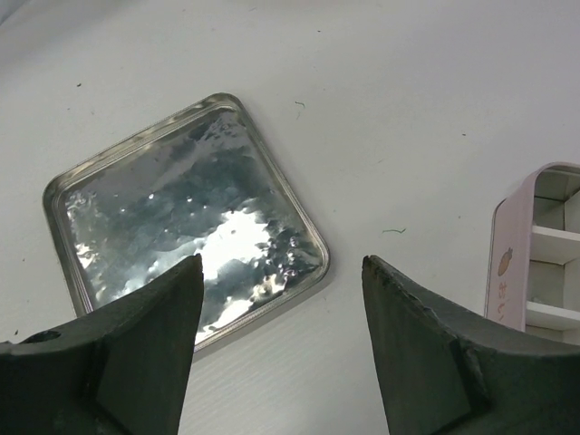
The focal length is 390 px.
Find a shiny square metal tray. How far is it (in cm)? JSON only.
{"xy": [181, 194], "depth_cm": 31.9}
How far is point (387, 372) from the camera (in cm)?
11.3
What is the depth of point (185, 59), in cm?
37.0
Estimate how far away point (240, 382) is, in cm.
26.8
